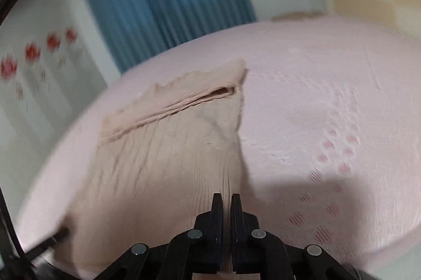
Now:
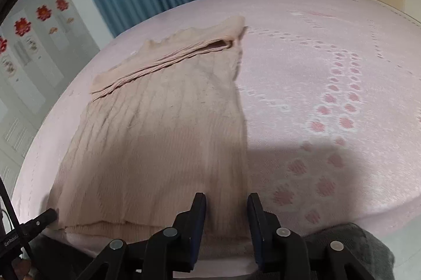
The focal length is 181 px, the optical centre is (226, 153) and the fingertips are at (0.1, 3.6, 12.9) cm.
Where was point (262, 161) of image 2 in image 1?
[264, 215]
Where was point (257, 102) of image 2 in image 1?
[259, 155]
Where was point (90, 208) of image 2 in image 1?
[104, 251]
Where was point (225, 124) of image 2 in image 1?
[228, 175]
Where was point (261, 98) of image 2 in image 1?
[263, 150]
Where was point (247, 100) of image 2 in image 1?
[250, 152]
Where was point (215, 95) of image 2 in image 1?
[218, 145]
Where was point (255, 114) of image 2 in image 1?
[257, 167]
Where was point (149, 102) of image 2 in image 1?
[156, 151]
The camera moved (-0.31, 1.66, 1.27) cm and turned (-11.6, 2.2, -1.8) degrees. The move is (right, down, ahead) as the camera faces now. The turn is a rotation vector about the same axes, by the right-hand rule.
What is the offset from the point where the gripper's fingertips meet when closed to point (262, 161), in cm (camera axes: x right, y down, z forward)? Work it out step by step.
Match in image 1: (264, 215)
Lens distortion: too large to triangulate
Depth by eye ~ 14.5 cm
Right of the camera = (x - centre x) * depth / focal length = (262 - 226) * 14.5 / 181 = 2.9 cm
Down from the camera = (y - centre y) * depth / focal length = (161 - 153) * 14.5 / 181 = 0.6 cm
From the fingertips = (right, down, depth) - fingertips = (2.9, 0.6, 14.5) - (0.1, 3.6, 12.9) = (2.8, -3.0, 1.6) cm
Between the fingers? no
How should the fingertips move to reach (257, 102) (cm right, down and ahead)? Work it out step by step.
Match in image 1: (259, 155)
Lens distortion: too large to triangulate
Depth by eye ~ 18.6 cm
Right of the camera ~ 3.3 cm
Down from the camera ~ -5.4 cm
From the fingertips = (right, down, depth) - fingertips = (3.3, -5.4, 18.6) - (0.1, 3.6, 12.9) = (3.2, -9.0, 5.7) cm
Between the fingers? no
